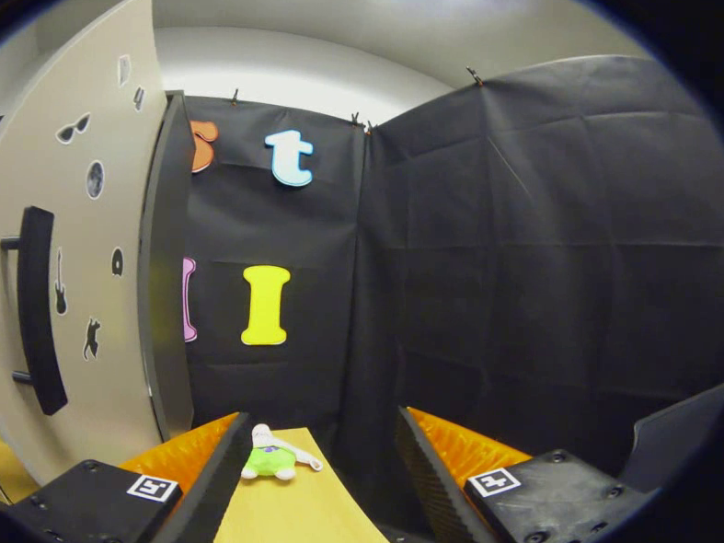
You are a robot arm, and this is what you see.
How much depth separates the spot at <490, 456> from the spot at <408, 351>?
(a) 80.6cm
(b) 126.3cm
(a)
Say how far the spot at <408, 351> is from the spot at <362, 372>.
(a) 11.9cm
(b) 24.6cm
(b)
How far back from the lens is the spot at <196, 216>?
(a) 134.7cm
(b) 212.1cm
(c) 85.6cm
(c)
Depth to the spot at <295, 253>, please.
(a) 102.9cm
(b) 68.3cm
(a)
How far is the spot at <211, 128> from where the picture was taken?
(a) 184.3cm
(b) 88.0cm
(b)
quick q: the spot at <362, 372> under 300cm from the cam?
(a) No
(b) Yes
(b)
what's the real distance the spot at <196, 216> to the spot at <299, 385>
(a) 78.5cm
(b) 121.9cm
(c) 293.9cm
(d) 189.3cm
(a)
